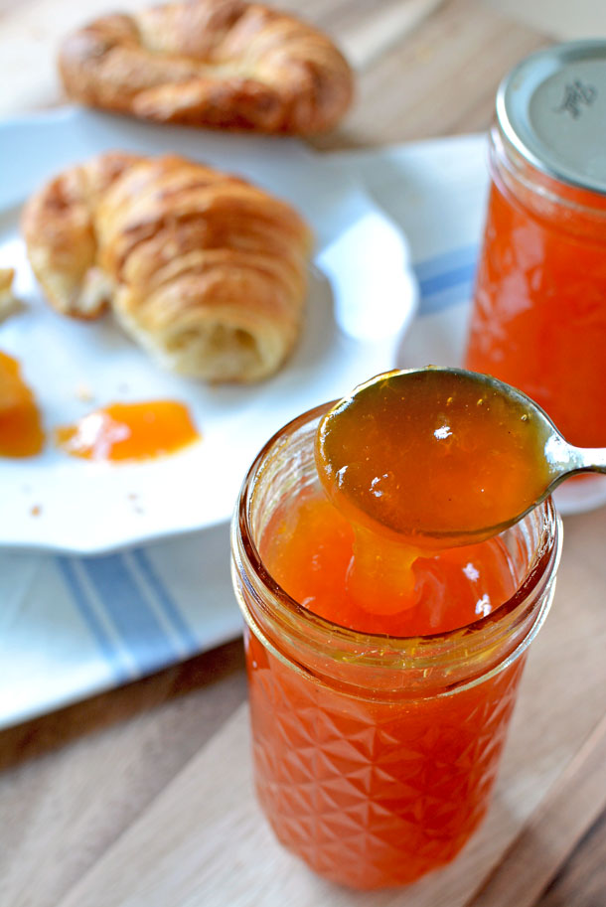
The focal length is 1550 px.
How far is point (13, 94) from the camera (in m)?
0.648
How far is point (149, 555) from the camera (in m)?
0.474
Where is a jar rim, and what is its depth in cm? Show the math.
Location: (368, 636)
Endpoints: (236, 520), (526, 600)
Span in the image = √((526 − 236)² + (600 − 520)²) = 301 px
Physical span ≈ 6.5 cm
Distance from the camera = focal length × physical span / span in the image = 1550 × 6.5 / 301 = 33.5 cm
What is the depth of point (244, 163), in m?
0.589
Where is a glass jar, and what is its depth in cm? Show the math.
Location: (376, 700)
Endpoints: (320, 406), (407, 879)
Span in the image = √((407 − 320)² + (879 − 406)²) = 481 px
Physical span ≈ 11.4 cm
Distance from the camera = focal length × physical span / span in the image = 1550 × 11.4 / 481 = 36.7 cm
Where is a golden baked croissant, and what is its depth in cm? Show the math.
Location: (175, 260)
Endpoints: (30, 199), (300, 316)
Span in the image = √((300 − 30)² + (316 − 199)²) = 294 px
Physical span ≈ 10.4 cm
Distance from the camera = focal length × physical span / span in the image = 1550 × 10.4 / 294 = 54.8 cm
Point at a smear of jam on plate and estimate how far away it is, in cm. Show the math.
Location: (129, 431)
Endpoints: (56, 440), (193, 424)
Span in the image = √((193 − 56)² + (440 − 424)²) = 138 px
Physical span ≈ 4.5 cm
Distance from the camera = focal length × physical span / span in the image = 1550 × 4.5 / 138 = 50.5 cm
